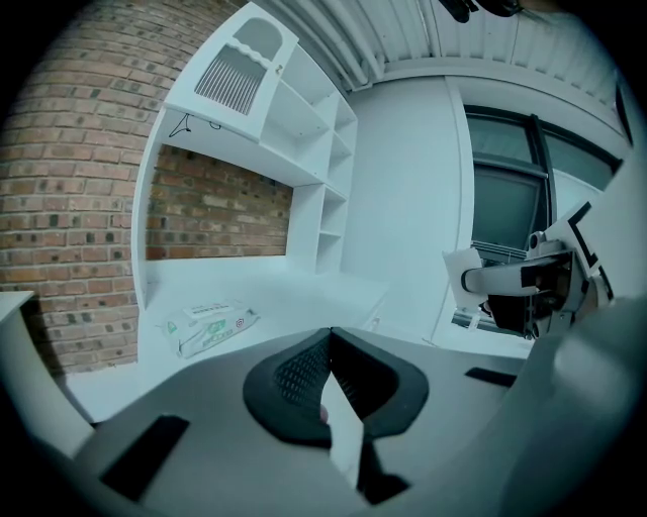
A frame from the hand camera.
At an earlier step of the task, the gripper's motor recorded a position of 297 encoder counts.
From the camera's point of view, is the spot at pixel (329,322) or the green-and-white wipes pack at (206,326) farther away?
The spot at pixel (329,322).
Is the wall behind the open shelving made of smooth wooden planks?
No, the wall behind the open shelving is made of brick.
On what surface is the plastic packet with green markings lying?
The packet is lying on a flat white surface beneath the shelves.
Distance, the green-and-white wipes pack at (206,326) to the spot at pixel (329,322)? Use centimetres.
~27.8cm.
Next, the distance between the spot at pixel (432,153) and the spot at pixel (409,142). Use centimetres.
~19.6cm.
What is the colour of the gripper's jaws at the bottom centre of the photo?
Black
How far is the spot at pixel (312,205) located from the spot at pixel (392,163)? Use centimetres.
~79.1cm.
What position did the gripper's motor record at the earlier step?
297 encoder counts
